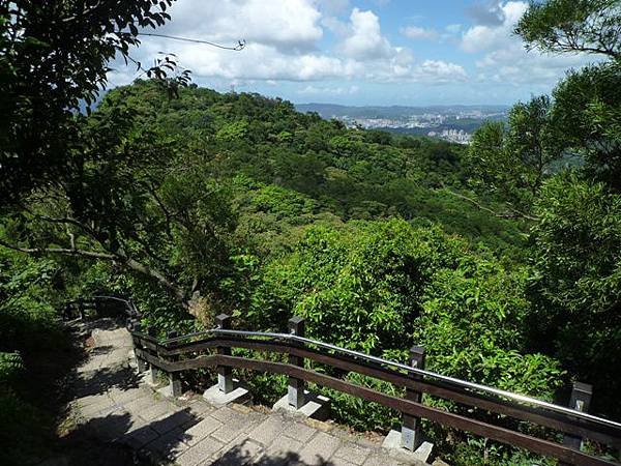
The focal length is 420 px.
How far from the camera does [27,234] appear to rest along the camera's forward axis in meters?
3.71

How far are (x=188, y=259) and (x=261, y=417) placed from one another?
18.5ft

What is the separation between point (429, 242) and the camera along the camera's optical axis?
767cm

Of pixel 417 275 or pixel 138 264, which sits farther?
pixel 138 264

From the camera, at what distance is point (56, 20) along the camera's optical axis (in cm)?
294

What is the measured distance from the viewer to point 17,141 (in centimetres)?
260

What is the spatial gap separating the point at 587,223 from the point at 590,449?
2404mm

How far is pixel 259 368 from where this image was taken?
4582 millimetres

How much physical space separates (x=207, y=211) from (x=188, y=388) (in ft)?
18.8

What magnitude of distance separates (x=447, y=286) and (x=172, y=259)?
617cm

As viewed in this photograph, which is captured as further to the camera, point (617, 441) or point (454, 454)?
point (454, 454)

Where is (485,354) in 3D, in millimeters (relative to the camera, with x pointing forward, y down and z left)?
(4523, 1316, -1898)

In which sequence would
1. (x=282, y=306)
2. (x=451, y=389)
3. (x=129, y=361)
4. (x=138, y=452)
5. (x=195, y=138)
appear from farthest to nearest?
(x=195, y=138) > (x=129, y=361) > (x=282, y=306) > (x=138, y=452) > (x=451, y=389)

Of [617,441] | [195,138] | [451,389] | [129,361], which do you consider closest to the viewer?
[617,441]

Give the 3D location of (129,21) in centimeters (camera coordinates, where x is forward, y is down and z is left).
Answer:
(307, -155, 133)

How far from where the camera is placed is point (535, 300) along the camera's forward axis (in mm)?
6520

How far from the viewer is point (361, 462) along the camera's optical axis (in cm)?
344

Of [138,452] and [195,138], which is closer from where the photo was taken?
[138,452]

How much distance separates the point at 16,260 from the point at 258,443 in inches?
455

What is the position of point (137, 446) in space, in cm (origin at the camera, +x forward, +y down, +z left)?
(407, 208, 169)

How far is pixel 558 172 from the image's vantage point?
6.14 m

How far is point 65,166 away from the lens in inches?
131

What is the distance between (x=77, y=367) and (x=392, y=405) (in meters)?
7.23
